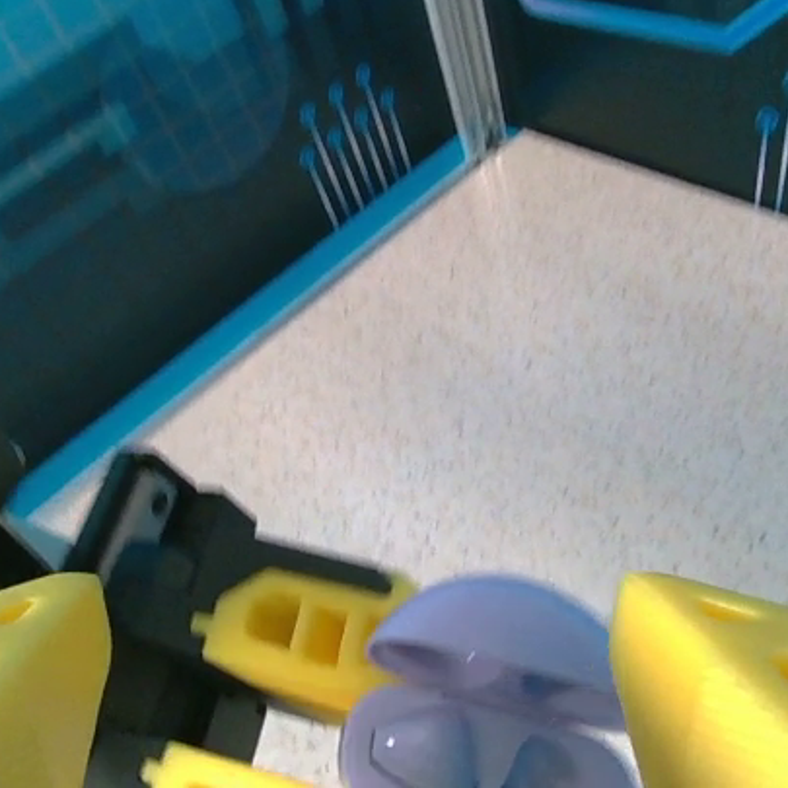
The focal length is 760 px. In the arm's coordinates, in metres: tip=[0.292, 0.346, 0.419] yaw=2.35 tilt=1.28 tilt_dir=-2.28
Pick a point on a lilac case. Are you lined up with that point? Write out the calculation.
Lilac case: at (506, 691)
Going straight down, the gripper lands at: (436, 732)
Error right in the picture: about 0.012 m
Error up in the picture: about 0.005 m
Picture right, in the arm's axes = (cos(yaw), sin(yaw)) = (cos(2.35), sin(2.35)) = (-0.703, 0.711)
Picture up, in the arm's axes = (-sin(yaw), cos(yaw)) = (-0.711, -0.703)
Move = error right * picture right + error up * picture up = 0.012 * (-0.703, 0.711) + 0.005 * (-0.711, -0.703) = (-0.012, 0.005) m
Goal = tip + move = (0.292, 0.346) + (-0.012, 0.005) = (0.280, 0.351) m
Distance to move = sqrt((-0.012)^2 + 0.005^2) = 0.013 m
Lined up (within 0.02 m)? 0.013 < 0.02, so yes
